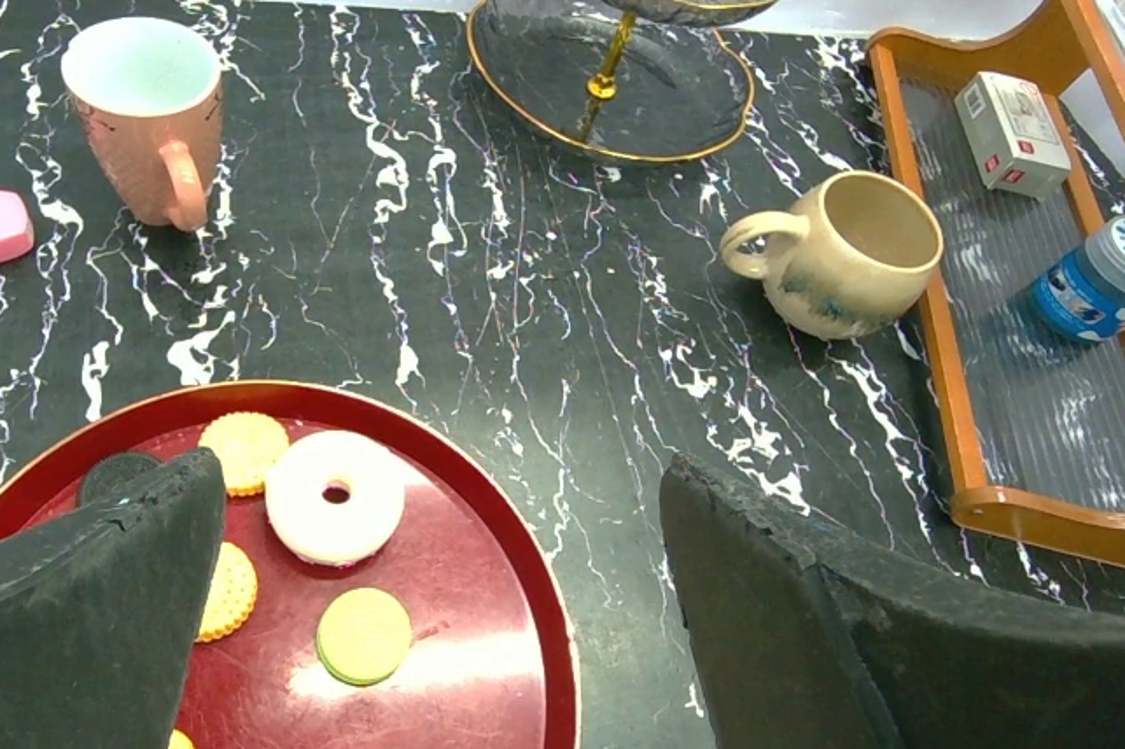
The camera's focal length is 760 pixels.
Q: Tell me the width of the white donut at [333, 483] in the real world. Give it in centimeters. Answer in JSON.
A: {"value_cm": 7}
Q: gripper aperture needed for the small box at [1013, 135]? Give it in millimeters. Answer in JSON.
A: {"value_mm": 75}
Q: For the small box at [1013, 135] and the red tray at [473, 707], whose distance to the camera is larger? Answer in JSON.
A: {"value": "small box"}
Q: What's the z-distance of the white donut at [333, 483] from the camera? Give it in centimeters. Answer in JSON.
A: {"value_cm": 39}
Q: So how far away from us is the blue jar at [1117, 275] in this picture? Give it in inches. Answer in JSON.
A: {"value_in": 20}
